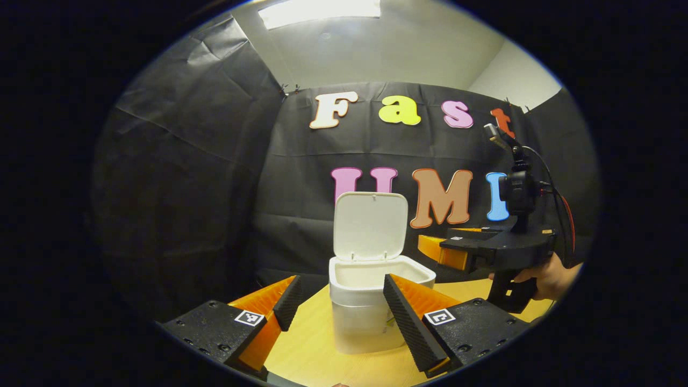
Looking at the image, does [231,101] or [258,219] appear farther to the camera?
[258,219]

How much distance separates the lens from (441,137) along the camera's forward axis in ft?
2.41

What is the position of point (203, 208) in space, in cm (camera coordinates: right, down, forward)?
(-46.8, 5.1, 42.7)

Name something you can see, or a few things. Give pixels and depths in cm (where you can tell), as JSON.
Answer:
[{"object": "white desktop bin", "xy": [361, 322], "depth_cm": 23.7}, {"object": "yellow table", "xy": [317, 349]}]

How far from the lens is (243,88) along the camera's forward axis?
0.51 meters

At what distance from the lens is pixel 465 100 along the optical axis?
27.40 inches

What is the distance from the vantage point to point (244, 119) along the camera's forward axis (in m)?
0.59

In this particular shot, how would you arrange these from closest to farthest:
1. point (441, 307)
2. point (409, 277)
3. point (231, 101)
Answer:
point (441, 307), point (409, 277), point (231, 101)

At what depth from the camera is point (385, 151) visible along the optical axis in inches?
31.11

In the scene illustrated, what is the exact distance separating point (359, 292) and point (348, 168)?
675 mm

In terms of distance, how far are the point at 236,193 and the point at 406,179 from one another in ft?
2.51

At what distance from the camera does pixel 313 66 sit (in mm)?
1469

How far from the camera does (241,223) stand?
65.8 cm

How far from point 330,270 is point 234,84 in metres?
0.82

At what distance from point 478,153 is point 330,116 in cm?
85.0

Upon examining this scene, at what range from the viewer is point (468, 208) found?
680 mm

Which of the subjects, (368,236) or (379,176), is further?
(379,176)

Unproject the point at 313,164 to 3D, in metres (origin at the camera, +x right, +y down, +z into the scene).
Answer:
(-0.161, -0.178, 0.861)
